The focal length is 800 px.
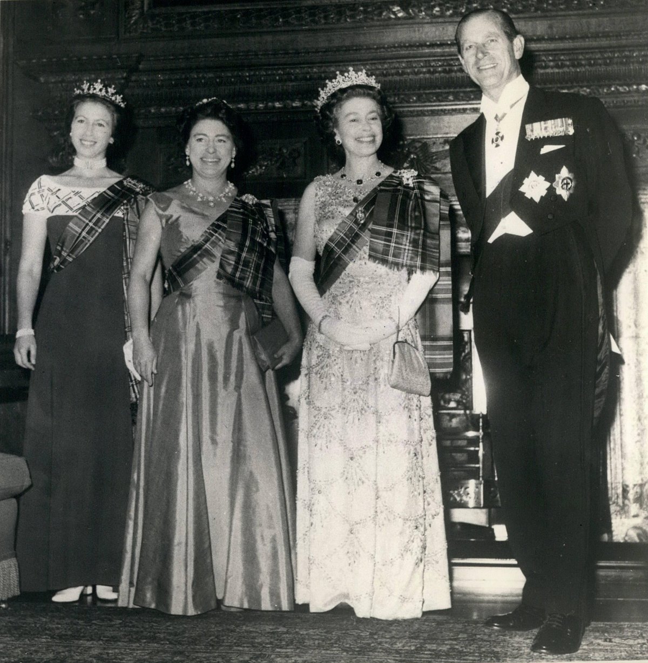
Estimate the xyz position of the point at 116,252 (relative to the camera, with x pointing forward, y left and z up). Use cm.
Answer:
(292, 76, 29)

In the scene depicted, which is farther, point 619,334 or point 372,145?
point 619,334

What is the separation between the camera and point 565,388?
221 cm

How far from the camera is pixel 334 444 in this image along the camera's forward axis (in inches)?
99.7

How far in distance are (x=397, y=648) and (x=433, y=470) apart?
578 mm

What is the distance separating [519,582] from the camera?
118 inches

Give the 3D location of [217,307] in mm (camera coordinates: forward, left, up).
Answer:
(2654, 353, 81)

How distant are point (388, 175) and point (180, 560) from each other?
4.63ft

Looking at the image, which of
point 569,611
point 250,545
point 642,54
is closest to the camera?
point 569,611

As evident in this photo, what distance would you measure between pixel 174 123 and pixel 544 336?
2243mm

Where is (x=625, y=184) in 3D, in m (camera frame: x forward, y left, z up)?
(2.30, -0.87, 0.43)

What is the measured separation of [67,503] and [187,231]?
105cm

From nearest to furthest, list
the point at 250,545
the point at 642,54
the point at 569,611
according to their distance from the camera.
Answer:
1. the point at 569,611
2. the point at 250,545
3. the point at 642,54

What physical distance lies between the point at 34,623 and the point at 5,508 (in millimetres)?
441

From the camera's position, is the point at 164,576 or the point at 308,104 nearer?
the point at 164,576

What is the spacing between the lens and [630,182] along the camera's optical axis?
3.47 meters

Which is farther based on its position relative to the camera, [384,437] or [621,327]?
[621,327]

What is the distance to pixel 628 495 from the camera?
3561 mm

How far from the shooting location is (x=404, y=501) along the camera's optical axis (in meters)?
2.46

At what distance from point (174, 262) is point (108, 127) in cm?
68

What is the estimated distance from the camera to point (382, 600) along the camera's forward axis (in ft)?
8.00

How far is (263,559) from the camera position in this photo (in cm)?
254

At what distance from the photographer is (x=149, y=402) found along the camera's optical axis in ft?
8.73
